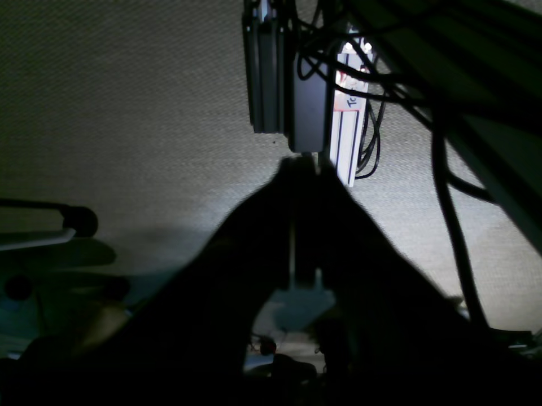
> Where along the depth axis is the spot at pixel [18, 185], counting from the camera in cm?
Roughly 75.8 centimetres.
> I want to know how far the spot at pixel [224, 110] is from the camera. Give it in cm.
Roughly 61.6 centimetres.
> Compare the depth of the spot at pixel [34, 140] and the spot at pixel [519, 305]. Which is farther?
The spot at pixel [519, 305].
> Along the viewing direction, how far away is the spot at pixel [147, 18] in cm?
Roughly 51.7 centimetres.
